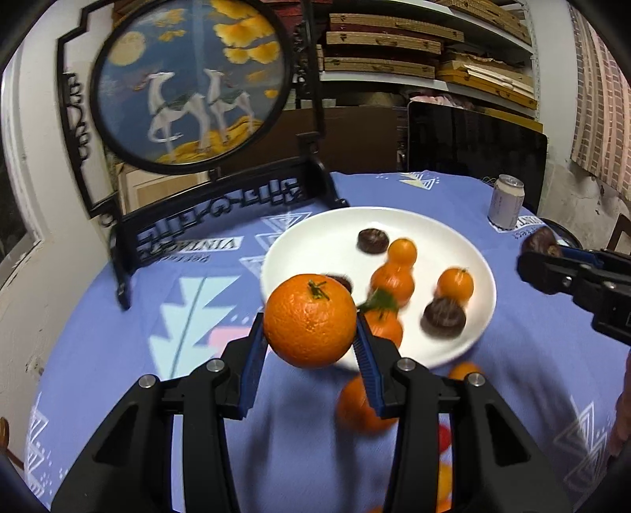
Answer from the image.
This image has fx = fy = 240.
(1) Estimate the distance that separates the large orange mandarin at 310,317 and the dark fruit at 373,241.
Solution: 0.219 m
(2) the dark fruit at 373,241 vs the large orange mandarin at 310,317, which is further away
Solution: the dark fruit
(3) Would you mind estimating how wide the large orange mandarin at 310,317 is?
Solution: 0.041 m
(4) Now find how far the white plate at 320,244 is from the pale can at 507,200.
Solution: 0.339 m
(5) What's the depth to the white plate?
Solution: 0.319 m
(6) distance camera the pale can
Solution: 0.314 m
